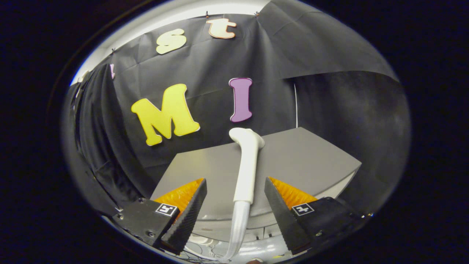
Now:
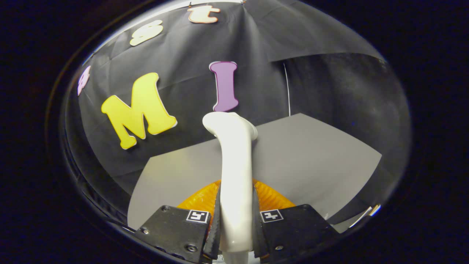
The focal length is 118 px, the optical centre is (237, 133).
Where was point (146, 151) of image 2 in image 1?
[169, 149]
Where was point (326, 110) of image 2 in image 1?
[326, 123]
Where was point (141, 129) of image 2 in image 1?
[168, 130]
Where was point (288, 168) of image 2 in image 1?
[277, 164]
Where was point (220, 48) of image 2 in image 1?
[238, 64]
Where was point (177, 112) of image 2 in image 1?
[200, 119]
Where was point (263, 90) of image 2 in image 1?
[274, 103]
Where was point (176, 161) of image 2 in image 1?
[200, 157]
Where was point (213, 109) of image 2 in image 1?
[230, 119]
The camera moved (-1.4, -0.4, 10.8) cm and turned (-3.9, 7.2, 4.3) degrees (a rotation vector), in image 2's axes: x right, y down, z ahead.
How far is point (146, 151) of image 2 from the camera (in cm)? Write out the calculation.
Same point in image 1: (169, 149)
Lens distortion: too large to triangulate
Depth ~ 44.5 cm
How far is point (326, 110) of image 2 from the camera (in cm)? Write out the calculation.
Same point in image 1: (326, 123)
Lens distortion: too large to triangulate
Depth ~ 39.9 cm
